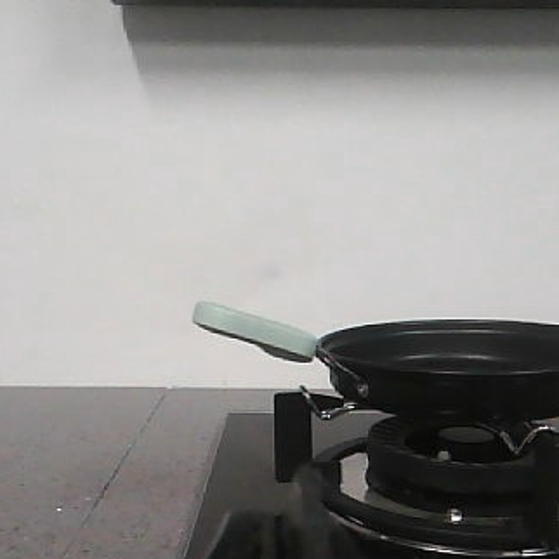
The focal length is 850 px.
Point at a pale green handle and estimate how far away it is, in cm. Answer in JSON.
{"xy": [282, 339], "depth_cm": 40.3}
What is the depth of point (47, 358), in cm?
75.7
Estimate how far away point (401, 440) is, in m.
0.457
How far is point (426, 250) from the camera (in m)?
0.728
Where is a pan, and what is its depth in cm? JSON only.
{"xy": [483, 377], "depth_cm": 38.7}
